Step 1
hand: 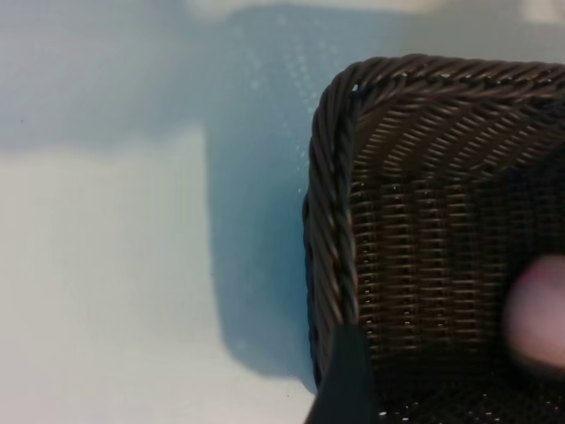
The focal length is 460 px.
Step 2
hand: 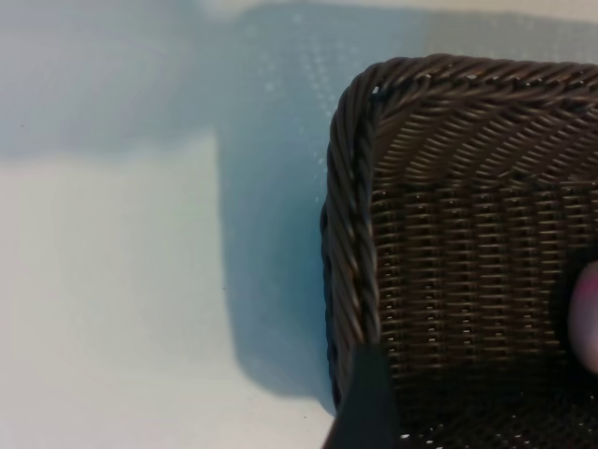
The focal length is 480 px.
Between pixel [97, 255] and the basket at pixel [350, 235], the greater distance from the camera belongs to pixel [97, 255].
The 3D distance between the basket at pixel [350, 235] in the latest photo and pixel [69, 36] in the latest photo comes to 5.7 in.
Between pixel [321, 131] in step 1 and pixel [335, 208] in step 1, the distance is 1.1 in.
